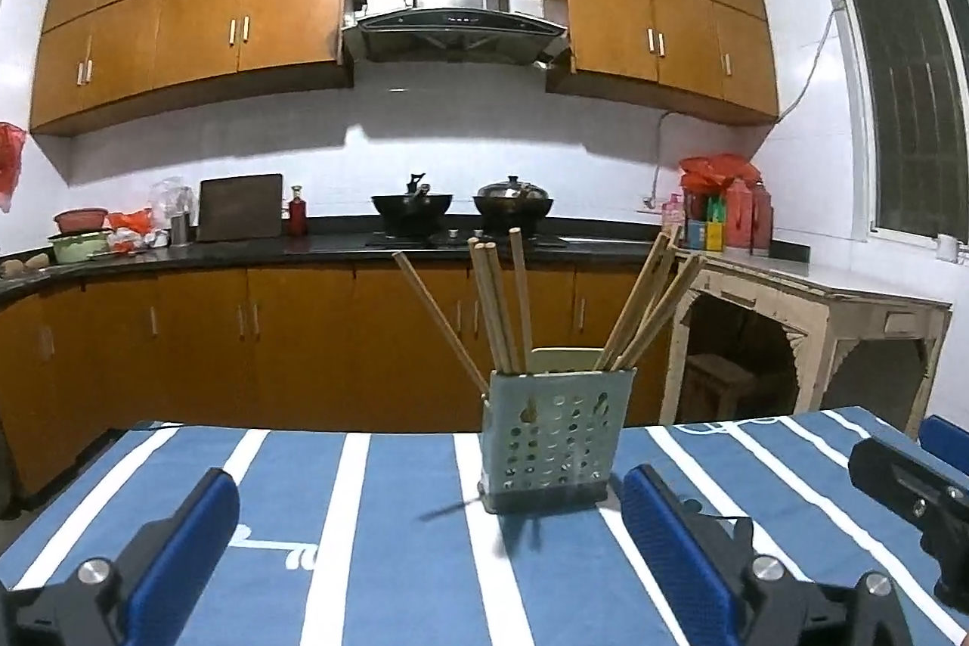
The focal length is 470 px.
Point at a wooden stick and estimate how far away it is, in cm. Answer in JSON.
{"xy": [439, 320], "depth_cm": 37.2}
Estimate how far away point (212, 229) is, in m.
1.90
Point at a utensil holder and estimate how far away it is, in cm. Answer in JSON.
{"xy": [548, 439], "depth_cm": 39.6}
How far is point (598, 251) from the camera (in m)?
1.54
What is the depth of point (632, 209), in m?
2.01
